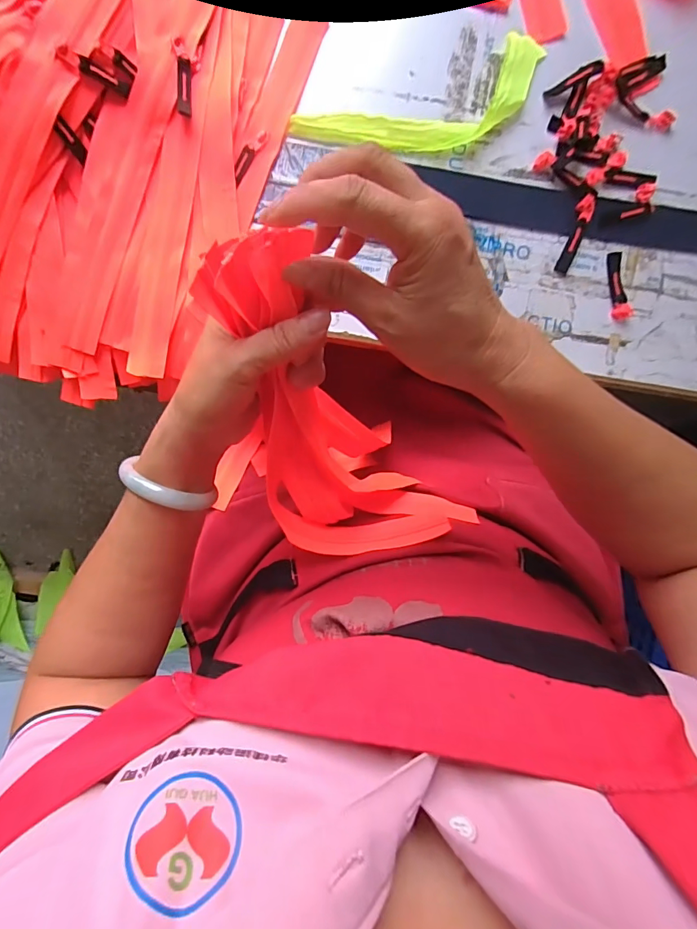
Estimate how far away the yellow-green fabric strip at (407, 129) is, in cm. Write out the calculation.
Endpoints: (293, 138), (541, 46)
Physical size ≈ 23.7 cm
Size in pixels = √((541 - 293)² + (138 - 46)²) = 265 px
Focal length ≈ 420 px
Depth = focal length × physical size / size in pixels = 420 × 23.7 / 265 = 37.6 cm
